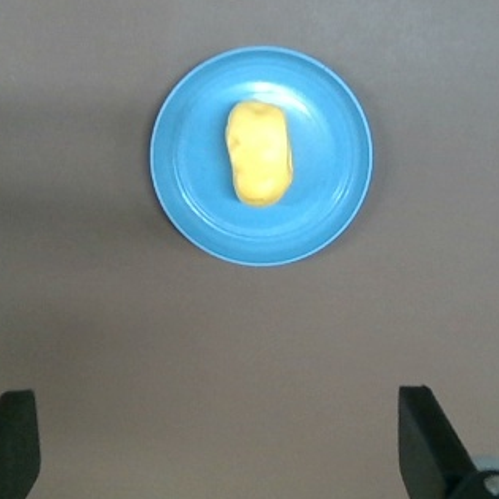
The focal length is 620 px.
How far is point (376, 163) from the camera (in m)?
0.57
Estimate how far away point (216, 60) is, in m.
0.53
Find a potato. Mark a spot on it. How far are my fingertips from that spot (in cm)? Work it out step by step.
Where the fingertips would meet: pixel (218, 398), depth ≈ 16.4 cm
Potato: pixel (259, 152), depth ≈ 51.6 cm
Forward = object depth - fingertip depth = 51.6 - 16.4 = 35.2 cm
Right of the fingertips ≈ 1.1 cm
Down from the fingertips ≈ -7.8 cm
Total distance = sqrt(forward^2 + right^2 + down^2) = sqrt(35.2^2 + 1.1^2 + (-7.8)^2) = 36.1 cm
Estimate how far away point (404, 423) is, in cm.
14.2
